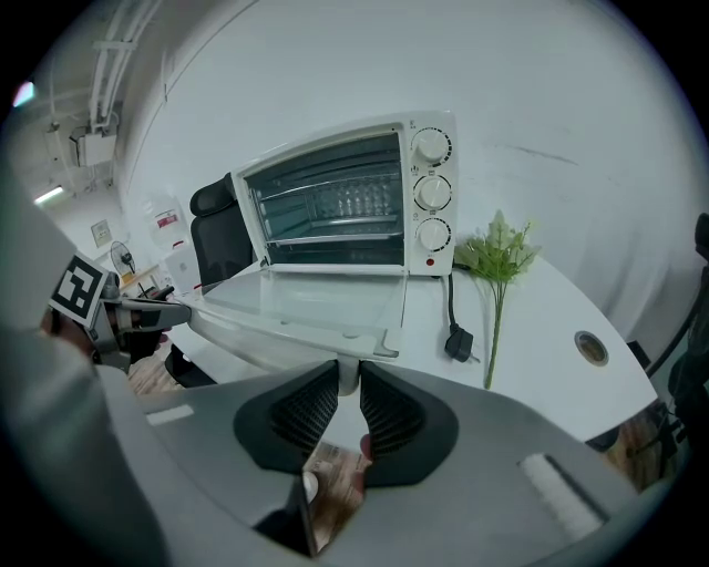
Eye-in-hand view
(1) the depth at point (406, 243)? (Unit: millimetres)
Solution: Somewhere near 263 mm.
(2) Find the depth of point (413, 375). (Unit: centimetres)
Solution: I'd estimate 8.5 cm.
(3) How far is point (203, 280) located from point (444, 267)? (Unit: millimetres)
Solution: My estimate is 1177 mm.
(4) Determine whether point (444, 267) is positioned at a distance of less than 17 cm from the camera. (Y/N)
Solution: N
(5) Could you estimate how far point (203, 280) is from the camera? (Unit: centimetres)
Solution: Maybe 79.8 cm.
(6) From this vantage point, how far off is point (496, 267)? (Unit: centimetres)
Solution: About 23.5 cm.
